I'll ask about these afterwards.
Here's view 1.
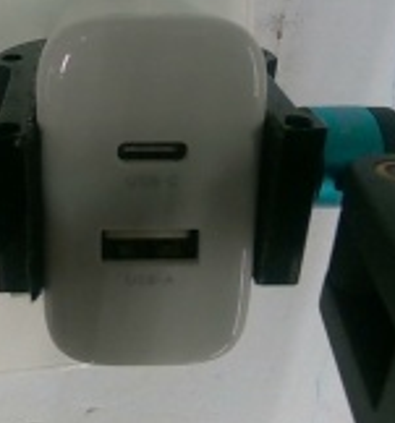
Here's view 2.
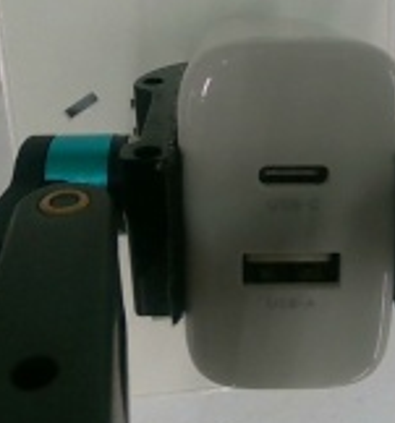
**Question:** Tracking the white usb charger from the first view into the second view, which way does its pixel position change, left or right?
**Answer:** right

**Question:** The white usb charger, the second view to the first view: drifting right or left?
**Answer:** left

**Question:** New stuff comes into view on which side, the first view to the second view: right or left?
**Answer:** left

